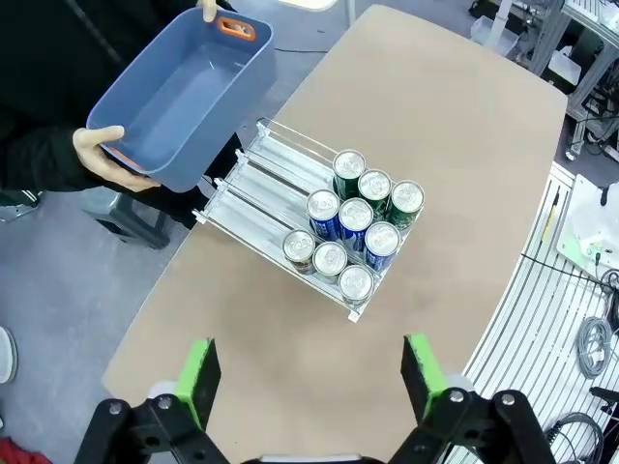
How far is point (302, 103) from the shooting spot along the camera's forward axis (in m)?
0.741

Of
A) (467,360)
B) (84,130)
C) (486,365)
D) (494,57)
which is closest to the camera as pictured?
(84,130)

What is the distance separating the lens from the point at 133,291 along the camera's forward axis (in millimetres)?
1616

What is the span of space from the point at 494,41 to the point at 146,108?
177.4 cm

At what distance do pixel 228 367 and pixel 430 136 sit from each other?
617 mm

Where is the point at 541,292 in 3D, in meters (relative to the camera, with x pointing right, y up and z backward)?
(0.550, -0.138, -0.696)

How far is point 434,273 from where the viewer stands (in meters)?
0.613

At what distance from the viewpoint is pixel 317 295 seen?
0.629m

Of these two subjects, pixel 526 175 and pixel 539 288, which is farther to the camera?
pixel 539 288

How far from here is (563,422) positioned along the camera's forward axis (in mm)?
584

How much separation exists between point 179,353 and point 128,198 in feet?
3.246

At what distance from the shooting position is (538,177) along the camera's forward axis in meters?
0.637

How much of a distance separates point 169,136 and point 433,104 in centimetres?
55.3

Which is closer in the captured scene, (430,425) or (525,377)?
(430,425)

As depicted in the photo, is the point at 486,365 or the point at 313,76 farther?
the point at 313,76

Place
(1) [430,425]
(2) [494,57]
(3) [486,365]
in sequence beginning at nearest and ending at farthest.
(1) [430,425]
(3) [486,365]
(2) [494,57]

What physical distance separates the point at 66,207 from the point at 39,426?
4.641 feet

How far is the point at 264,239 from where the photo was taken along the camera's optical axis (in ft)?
2.172

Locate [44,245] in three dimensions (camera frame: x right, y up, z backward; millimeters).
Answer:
(-1689, -66, -1755)

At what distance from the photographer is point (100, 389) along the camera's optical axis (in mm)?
1471

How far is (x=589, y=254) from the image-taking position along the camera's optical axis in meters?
0.679

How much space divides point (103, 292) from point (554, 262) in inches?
77.26

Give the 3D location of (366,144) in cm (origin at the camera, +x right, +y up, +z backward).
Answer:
(11.4, 18.6, -69.6)
